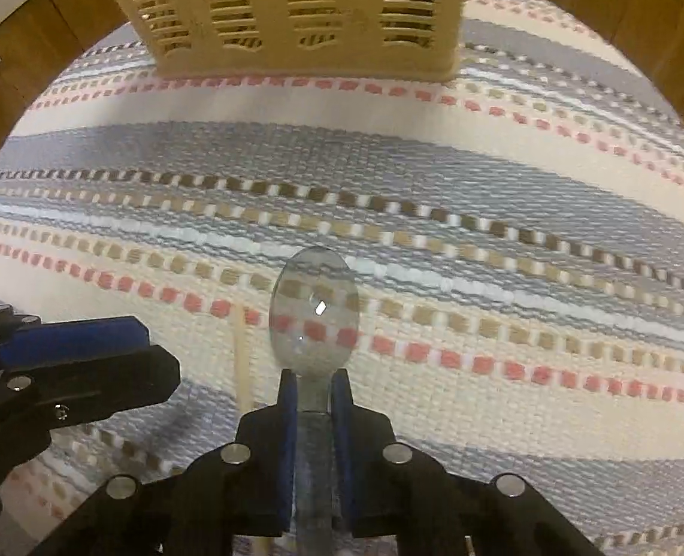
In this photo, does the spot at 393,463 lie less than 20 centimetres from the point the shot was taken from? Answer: Yes
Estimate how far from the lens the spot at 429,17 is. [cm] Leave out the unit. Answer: 13.6
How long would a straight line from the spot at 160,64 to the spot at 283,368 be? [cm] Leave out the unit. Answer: 19.7
